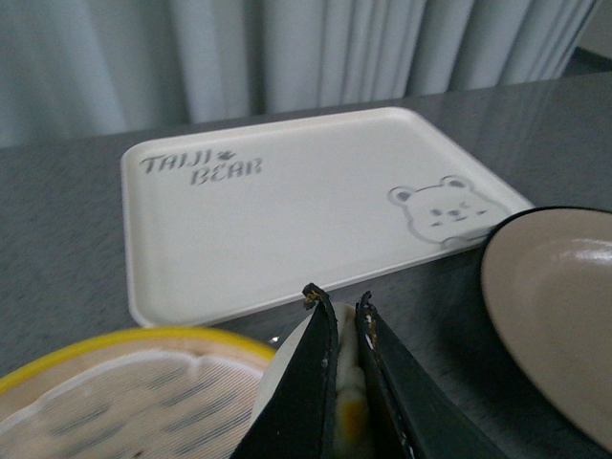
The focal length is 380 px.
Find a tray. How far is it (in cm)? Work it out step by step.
Position in the image: (241, 215)
Endpoints: (125, 240), (505, 183)
Apparent size = √((505 - 125)² + (240 - 183)²) = 384 px
True size ≈ 38.8 cm
Distance = focal length · true size / apparent size = 380 · 38.8 / 384 = 38.4 cm
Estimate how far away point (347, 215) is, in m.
0.38
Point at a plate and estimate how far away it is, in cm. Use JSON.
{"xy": [547, 258], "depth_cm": 30.5}
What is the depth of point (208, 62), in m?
0.47
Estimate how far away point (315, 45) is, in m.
0.49
